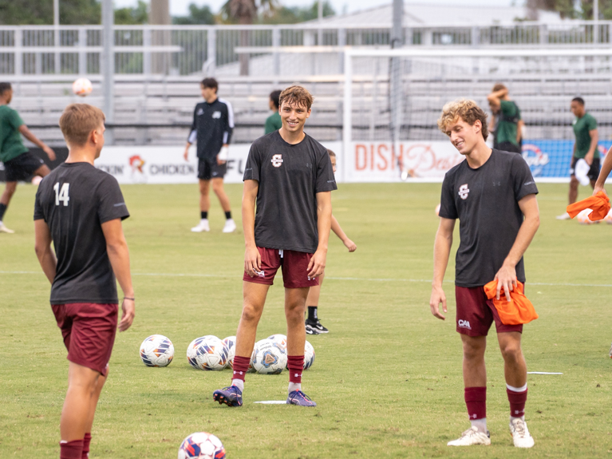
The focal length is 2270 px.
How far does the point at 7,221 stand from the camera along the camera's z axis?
133ft

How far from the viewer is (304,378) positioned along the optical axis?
1613 cm

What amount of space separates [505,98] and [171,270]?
48.3 ft

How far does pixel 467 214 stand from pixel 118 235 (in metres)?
2.47

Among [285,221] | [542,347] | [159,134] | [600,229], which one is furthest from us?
[159,134]

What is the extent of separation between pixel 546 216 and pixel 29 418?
97.8ft

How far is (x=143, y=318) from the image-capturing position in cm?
2097

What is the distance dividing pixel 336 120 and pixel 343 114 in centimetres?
68

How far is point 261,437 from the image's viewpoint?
12665 millimetres

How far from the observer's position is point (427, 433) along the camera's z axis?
42.4ft

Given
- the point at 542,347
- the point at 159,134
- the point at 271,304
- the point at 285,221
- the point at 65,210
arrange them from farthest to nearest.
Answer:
1. the point at 159,134
2. the point at 271,304
3. the point at 542,347
4. the point at 285,221
5. the point at 65,210

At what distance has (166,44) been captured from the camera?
7430cm

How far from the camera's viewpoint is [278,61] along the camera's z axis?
239 ft

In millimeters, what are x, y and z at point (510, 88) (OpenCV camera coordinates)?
(6322, -4371, 70388)

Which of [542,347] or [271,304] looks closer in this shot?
[542,347]

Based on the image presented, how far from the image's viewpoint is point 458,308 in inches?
483

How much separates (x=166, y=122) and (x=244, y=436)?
58.0 meters

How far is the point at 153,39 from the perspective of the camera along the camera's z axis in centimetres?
7454

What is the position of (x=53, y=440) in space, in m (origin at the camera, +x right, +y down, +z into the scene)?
(-1.39, 1.16, 12.51)

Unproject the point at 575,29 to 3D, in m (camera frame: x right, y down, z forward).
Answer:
(8.54, -6.32, 72.01)

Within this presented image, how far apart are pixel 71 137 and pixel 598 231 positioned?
27549mm

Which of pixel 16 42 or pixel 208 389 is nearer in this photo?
pixel 208 389

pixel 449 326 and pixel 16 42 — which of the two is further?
pixel 16 42
